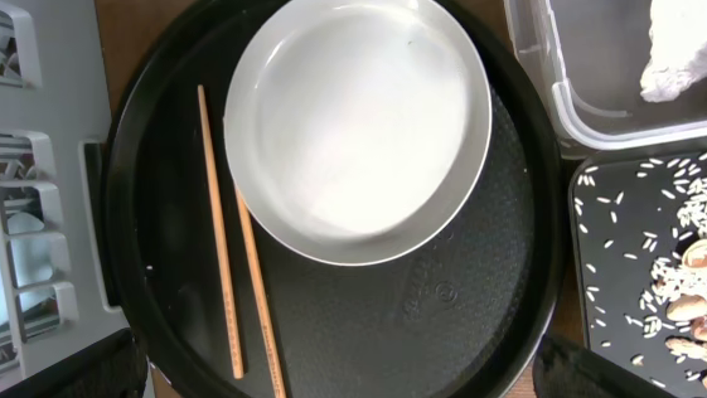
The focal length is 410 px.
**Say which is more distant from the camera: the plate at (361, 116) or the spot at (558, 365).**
the plate at (361, 116)

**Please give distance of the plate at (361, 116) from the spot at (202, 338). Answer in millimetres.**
233 millimetres

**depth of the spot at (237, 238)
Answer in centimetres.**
33.1 centimetres

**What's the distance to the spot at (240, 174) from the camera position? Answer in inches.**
11.8 inches

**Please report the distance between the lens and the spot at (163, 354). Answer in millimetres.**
351 millimetres

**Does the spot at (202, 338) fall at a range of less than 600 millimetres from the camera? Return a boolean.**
true

